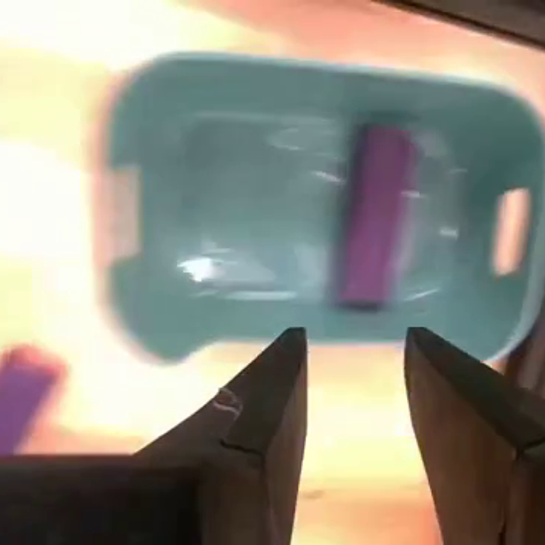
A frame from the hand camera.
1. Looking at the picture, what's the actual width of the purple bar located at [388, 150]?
0.9 inches
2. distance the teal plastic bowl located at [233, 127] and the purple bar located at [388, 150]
2.6 inches
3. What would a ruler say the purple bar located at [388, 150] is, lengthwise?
3.0 inches
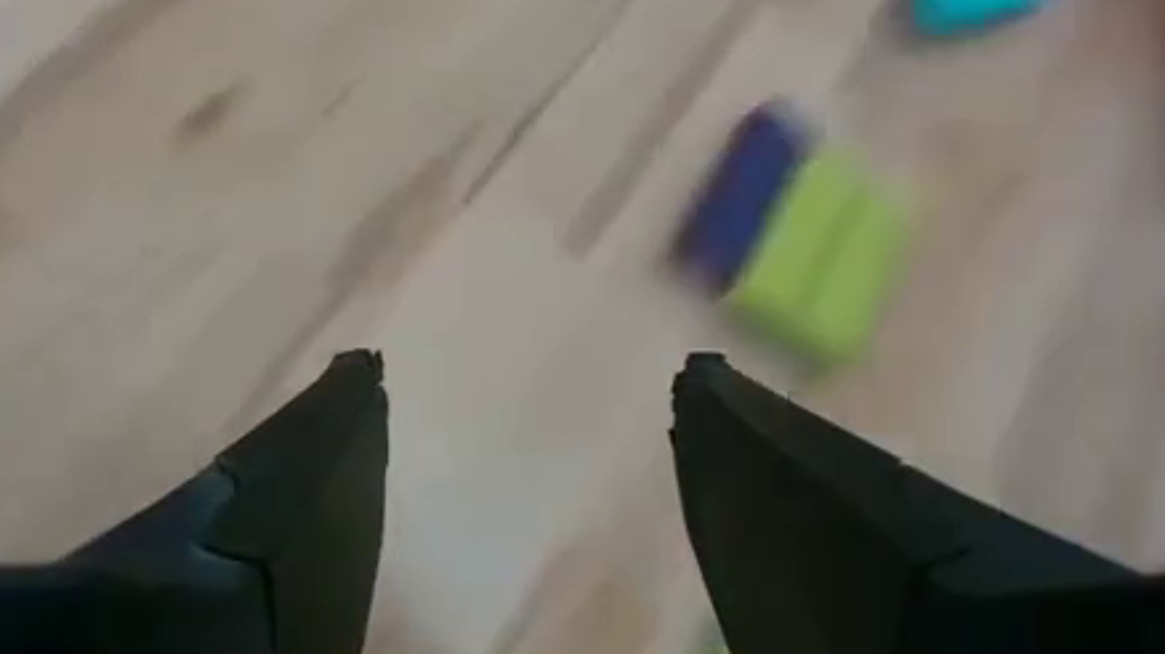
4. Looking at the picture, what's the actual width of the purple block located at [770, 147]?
1.0 inches
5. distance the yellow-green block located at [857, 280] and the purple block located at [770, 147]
2.3 inches
